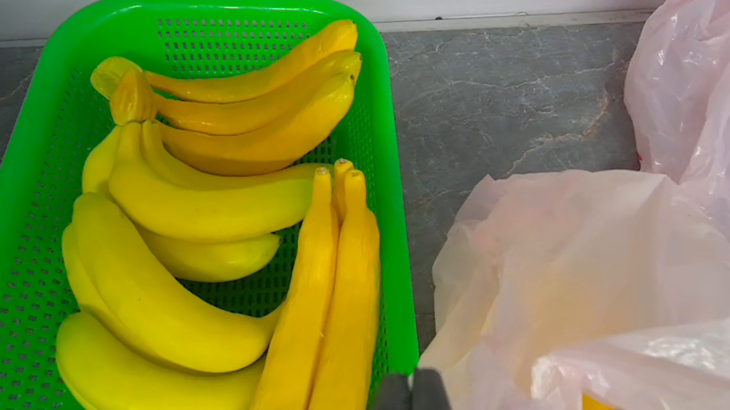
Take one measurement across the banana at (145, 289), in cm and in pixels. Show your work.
Actual size ≈ 13.2 cm
Opposite edges: (74, 242), (254, 361)
Size in the image = √((254 - 74)² + (361 - 242)²) = 216 px
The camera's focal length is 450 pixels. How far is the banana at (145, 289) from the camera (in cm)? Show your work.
Depth = focal length × actual size / size in the image = 450 × 13.2 / 216 = 27.5 cm
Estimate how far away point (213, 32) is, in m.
0.411
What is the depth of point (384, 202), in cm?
32.5
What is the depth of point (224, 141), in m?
0.389
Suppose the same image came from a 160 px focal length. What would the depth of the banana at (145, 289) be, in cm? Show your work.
Depth = focal length × actual size / size in the image = 160 × 13.2 / 216 = 9.8 cm
